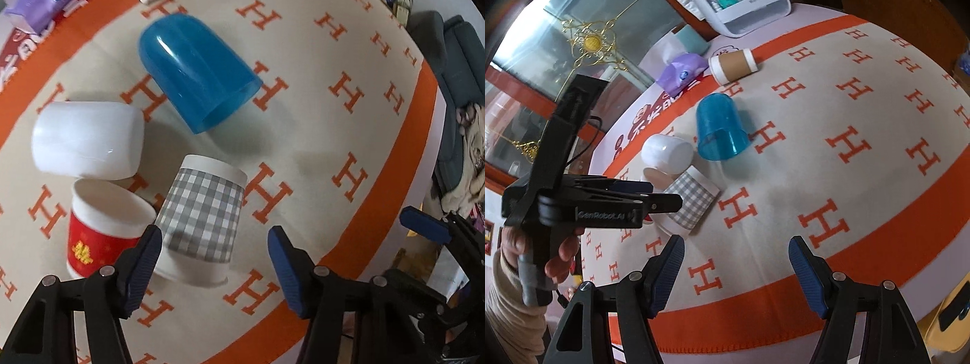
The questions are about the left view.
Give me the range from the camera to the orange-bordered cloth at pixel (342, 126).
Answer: About 221 mm.
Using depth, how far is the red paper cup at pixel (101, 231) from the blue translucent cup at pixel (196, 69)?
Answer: About 135 mm.
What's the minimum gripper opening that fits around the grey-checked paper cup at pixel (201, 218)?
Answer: About 59 mm.
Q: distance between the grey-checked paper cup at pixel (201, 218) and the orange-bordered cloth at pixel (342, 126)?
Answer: About 201 mm.
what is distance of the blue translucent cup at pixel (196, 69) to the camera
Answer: About 146 mm.
